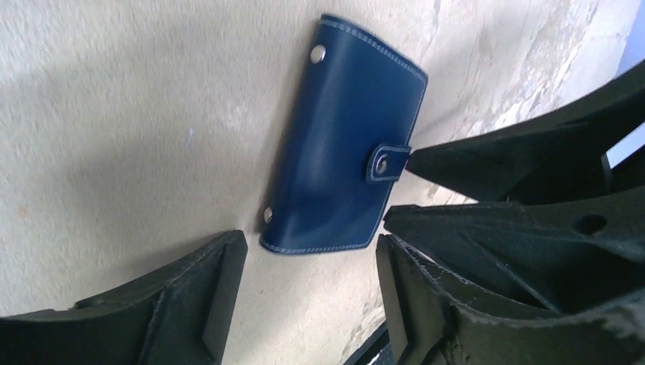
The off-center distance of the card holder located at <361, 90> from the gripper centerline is 2.3 cm right.
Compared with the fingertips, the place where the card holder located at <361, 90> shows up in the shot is higher.
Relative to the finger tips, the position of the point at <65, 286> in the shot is lower.
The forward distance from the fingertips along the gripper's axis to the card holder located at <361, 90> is 4.9 cm.
